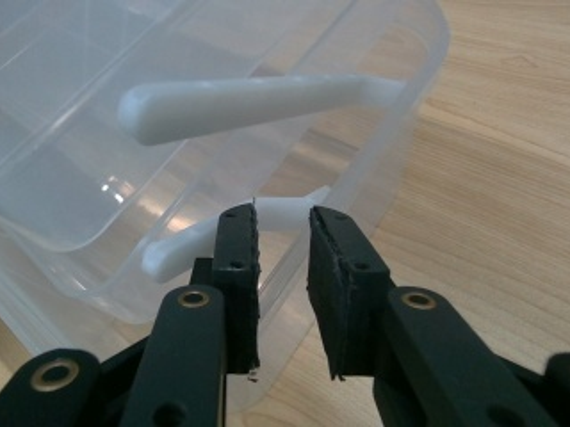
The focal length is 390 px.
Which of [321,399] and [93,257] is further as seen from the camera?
[93,257]

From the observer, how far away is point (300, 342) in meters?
0.195

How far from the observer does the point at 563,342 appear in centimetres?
18.4

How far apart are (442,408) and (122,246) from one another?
22.5 centimetres

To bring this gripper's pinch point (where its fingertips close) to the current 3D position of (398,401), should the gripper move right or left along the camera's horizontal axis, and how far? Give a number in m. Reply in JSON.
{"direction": "right", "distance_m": 0.021}

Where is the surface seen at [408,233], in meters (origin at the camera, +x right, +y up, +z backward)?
(0.067, -0.011, -0.220)

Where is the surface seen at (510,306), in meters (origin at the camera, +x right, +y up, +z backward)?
(0.107, -0.045, -0.195)

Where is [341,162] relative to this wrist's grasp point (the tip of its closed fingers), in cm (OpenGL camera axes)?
(3.7, 3.9, -13.9)

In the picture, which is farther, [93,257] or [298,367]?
[93,257]

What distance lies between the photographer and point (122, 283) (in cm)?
22.1

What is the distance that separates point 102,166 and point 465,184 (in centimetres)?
24.1

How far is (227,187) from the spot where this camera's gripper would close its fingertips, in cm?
14.7

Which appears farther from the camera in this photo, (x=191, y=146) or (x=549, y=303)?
(x=191, y=146)

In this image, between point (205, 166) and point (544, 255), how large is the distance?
0.655ft

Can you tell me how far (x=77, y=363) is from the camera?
0.183 ft

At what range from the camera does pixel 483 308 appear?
0.195 metres

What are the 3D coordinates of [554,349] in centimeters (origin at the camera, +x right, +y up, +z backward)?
(11.9, -6.1, -18.3)

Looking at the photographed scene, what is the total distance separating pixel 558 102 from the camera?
0.254 metres

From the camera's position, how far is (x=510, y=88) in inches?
10.46

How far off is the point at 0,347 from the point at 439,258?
25.0cm

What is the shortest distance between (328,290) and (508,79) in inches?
9.96

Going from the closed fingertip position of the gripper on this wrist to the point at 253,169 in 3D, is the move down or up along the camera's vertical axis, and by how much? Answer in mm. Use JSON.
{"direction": "up", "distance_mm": 35}

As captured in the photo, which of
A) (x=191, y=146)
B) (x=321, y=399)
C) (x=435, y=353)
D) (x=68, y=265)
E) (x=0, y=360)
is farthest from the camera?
(x=191, y=146)

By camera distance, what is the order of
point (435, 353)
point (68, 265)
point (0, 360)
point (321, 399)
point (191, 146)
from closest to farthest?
point (435, 353) < point (321, 399) < point (0, 360) < point (68, 265) < point (191, 146)

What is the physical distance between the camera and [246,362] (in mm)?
79

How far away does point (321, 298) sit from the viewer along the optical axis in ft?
0.297

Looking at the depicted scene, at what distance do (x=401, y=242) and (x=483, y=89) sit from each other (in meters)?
0.129
